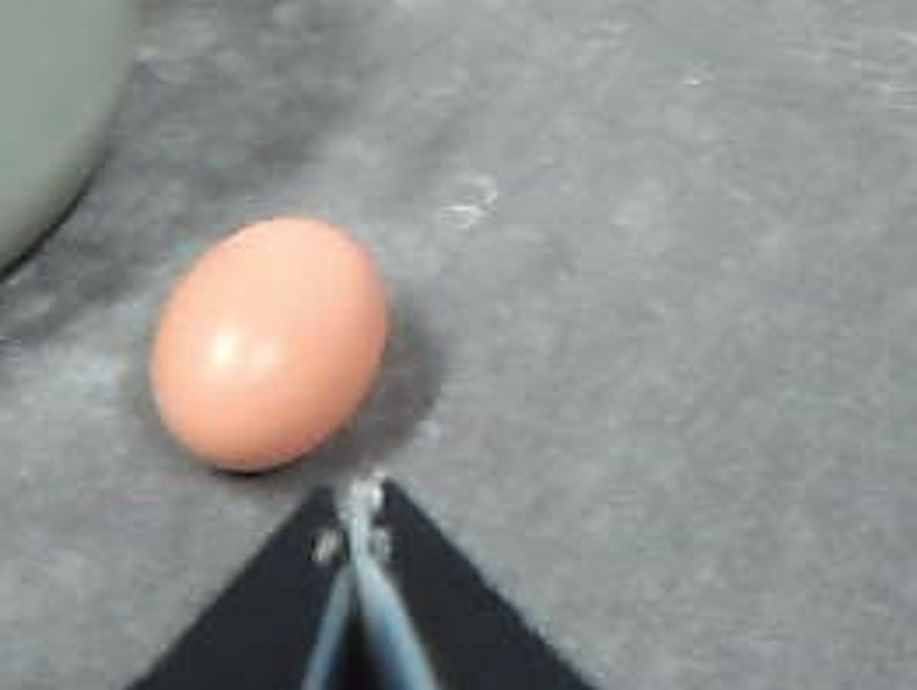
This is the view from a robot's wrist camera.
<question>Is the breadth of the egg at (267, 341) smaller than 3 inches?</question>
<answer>Yes</answer>
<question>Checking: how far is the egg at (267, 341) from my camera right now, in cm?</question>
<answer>29.2 centimeters</answer>
